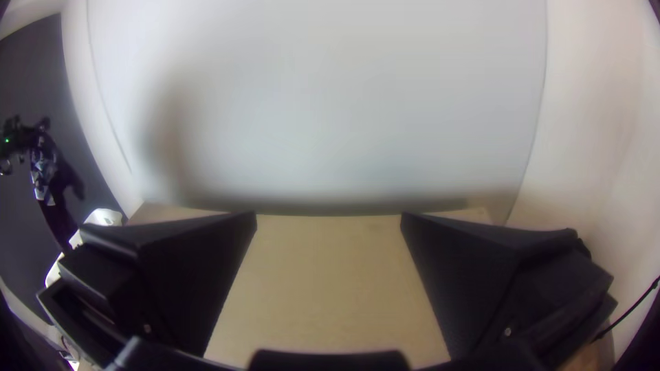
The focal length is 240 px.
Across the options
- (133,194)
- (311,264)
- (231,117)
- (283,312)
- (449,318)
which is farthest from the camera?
(133,194)

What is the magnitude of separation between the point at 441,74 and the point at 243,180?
2.470ft

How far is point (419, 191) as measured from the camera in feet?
2.475

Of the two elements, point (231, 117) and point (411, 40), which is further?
point (231, 117)

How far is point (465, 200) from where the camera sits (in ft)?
2.457

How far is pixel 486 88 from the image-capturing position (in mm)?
537

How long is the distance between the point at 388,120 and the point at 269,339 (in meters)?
0.603

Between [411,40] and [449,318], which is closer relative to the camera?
[449,318]

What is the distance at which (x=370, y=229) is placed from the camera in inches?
21.72

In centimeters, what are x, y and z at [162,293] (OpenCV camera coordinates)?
(-4.5, 3.6, 4.3)

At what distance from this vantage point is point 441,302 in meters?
0.068

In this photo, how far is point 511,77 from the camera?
19.71 inches

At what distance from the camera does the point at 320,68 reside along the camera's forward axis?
590 millimetres

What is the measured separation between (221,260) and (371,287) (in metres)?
0.423

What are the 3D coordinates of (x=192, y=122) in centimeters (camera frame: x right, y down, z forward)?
(-50.0, -12.7, 74.3)

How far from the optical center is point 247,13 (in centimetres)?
52.4

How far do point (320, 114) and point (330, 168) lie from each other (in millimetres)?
185

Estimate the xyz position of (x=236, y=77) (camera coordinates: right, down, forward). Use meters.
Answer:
(-0.277, -0.236, 0.633)

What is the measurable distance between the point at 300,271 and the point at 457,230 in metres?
0.473

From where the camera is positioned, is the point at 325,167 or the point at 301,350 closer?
the point at 301,350

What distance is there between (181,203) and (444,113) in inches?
47.28

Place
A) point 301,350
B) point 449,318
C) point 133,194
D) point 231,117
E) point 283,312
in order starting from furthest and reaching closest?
point 133,194
point 231,117
point 283,312
point 301,350
point 449,318

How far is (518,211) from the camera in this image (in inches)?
27.75
